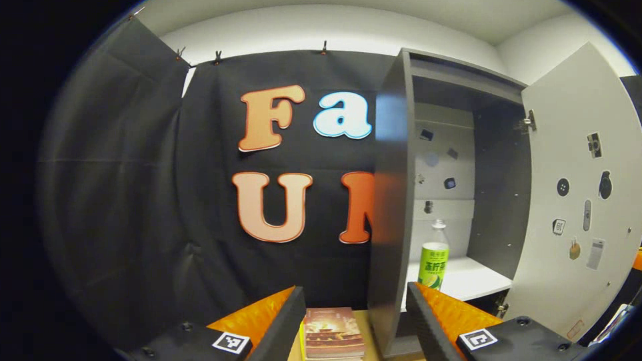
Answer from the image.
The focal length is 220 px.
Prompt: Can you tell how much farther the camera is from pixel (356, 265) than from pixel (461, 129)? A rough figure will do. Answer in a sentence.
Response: Taking pixel (461, 129) as the reference, pixel (356, 265) is farther away by 6 inches.

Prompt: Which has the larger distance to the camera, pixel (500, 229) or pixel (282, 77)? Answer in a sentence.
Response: Between pixel (282, 77) and pixel (500, 229), the one that lies farther from the camera is pixel (282, 77).

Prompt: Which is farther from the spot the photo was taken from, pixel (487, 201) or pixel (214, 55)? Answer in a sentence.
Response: Between pixel (487, 201) and pixel (214, 55), the more distant from the lens is pixel (214, 55).

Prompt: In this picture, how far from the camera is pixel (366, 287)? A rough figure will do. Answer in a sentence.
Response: The camera sees pixel (366, 287) at a depth of 31 inches.

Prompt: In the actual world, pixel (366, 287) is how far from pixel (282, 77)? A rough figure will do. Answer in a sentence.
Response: The estimated distance from pixel (282, 77) to pixel (366, 287) is 45 inches.

